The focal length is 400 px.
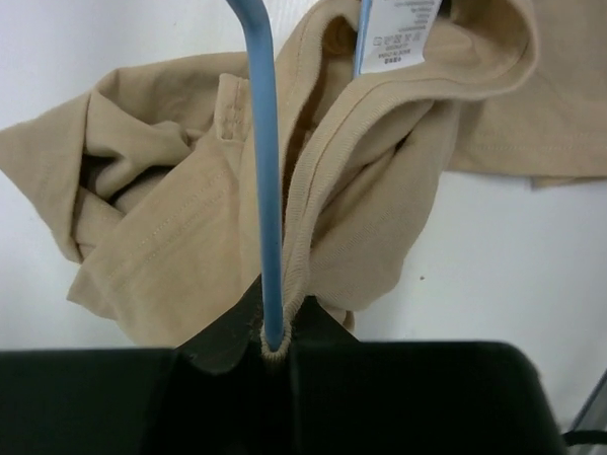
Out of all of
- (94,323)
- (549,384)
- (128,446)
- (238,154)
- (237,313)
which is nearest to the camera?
(128,446)

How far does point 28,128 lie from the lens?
185 millimetres

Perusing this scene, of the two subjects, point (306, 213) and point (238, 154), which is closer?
point (306, 213)

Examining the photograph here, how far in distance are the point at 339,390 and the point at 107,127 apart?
0.617 ft

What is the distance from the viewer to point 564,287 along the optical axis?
0.797ft

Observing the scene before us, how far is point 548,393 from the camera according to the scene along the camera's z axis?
26.7 centimetres

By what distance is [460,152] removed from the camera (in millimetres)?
222

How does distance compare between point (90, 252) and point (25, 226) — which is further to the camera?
point (25, 226)

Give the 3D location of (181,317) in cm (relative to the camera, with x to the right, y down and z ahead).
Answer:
(-5.6, 4.2, 18.3)

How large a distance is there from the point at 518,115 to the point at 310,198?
15.4 centimetres

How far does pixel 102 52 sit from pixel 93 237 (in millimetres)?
122

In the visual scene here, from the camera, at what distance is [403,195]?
0.149 m

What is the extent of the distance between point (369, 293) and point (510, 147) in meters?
0.126

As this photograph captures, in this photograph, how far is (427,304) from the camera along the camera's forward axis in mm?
259

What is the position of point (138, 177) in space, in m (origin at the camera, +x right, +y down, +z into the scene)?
(-0.084, -0.025, 0.201)

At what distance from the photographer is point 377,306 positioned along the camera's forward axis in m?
0.264

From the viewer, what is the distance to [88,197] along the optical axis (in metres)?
0.193

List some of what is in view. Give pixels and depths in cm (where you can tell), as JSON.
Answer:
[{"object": "hanger wire", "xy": [268, 181]}, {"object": "t-shirt", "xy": [166, 232], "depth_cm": 17.8}]
